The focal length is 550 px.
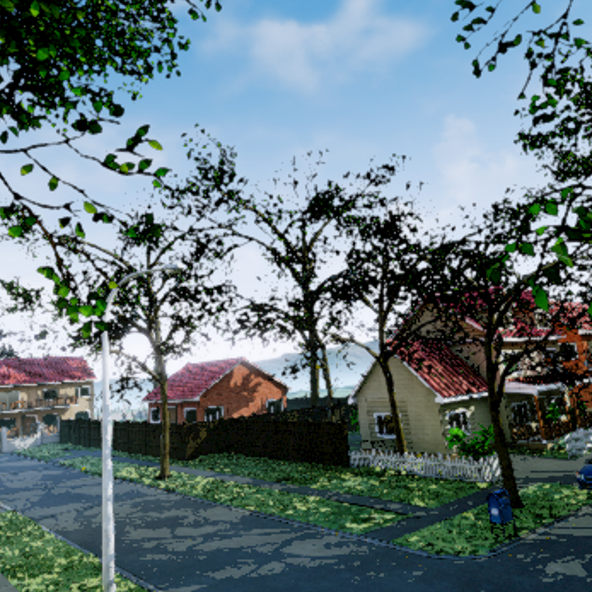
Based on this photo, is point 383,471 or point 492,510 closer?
point 492,510

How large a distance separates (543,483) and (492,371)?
21.8ft

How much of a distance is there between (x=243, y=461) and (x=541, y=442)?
17387mm

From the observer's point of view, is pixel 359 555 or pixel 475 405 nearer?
pixel 359 555

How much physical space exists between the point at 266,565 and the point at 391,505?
7.28 metres

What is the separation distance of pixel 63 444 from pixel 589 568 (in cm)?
5062

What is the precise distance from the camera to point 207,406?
48976 mm

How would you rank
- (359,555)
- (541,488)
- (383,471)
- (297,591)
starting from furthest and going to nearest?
(383,471) > (541,488) > (359,555) > (297,591)

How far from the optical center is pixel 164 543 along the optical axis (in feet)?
64.7

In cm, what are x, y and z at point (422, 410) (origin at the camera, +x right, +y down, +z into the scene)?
(683, 619, 3193)

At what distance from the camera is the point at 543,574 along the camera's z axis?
1519 cm

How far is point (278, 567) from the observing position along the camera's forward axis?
657 inches

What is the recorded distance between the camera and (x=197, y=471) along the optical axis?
33.6 meters

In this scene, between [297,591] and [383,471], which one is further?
[383,471]

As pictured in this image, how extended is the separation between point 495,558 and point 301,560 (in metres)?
5.48

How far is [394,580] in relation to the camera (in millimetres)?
15222

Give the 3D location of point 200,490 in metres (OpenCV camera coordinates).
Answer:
(-4.99, 9.65, 28.17)

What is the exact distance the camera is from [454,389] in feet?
104

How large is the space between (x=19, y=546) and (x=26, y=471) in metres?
21.8

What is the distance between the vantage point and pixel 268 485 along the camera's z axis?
1107 inches

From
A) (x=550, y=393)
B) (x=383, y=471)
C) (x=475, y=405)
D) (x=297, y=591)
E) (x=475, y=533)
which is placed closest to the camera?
(x=297, y=591)

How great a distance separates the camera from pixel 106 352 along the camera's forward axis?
15143 millimetres

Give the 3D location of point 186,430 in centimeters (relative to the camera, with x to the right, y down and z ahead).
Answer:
(-770, 905, 3788)
